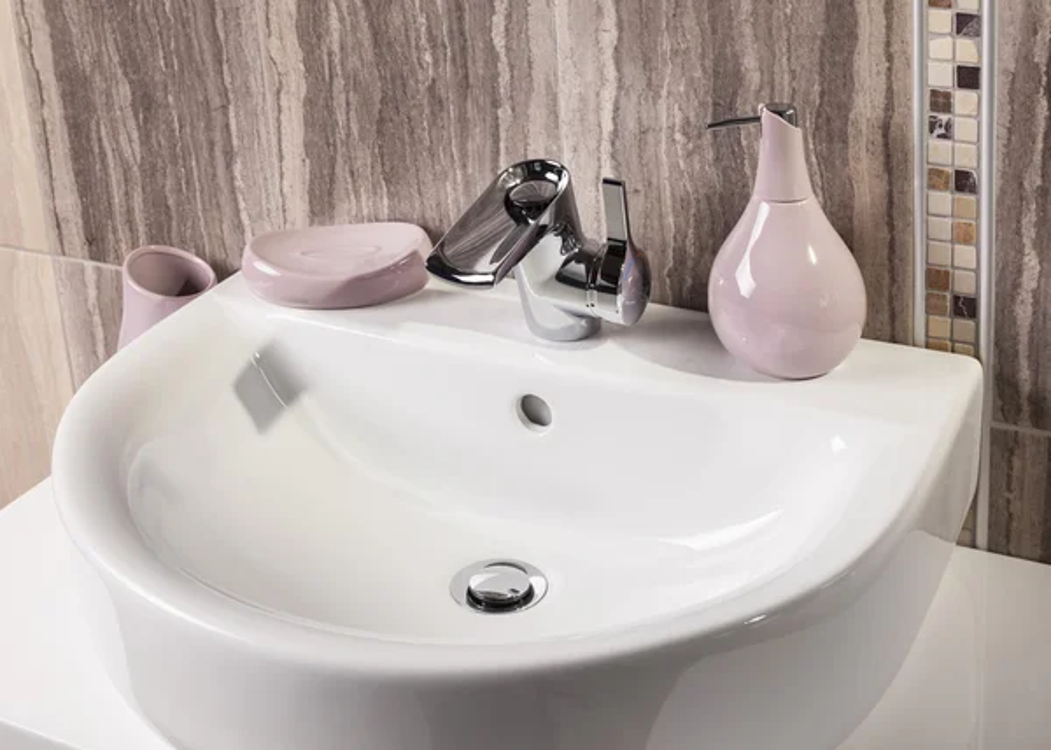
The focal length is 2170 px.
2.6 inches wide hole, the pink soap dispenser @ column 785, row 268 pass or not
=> No
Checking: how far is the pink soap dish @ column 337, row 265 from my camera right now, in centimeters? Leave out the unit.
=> 157.7
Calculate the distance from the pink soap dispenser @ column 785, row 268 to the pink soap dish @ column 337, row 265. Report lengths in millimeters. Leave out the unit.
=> 359
